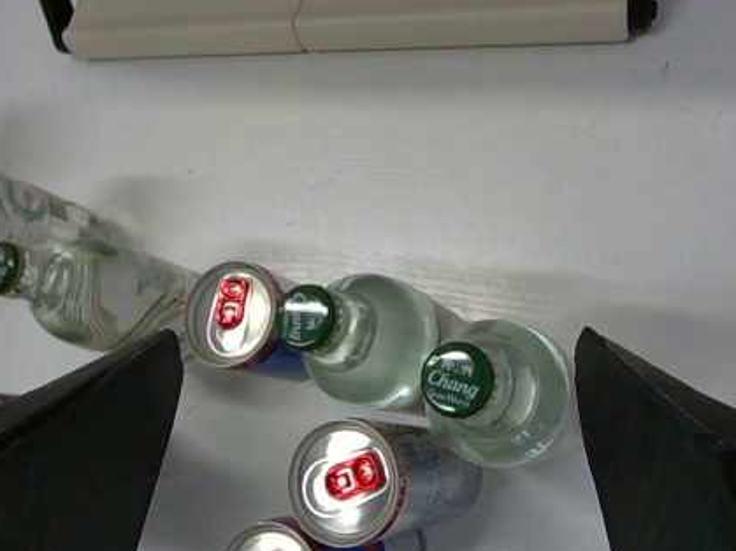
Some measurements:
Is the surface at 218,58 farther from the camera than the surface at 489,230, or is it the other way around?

The surface at 218,58.

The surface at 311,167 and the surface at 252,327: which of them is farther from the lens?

The surface at 311,167.

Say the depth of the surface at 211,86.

54.5 centimeters.

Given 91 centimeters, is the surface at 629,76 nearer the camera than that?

Yes.

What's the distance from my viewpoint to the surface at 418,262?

44.0 centimeters.

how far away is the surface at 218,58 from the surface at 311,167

13.8 centimeters.

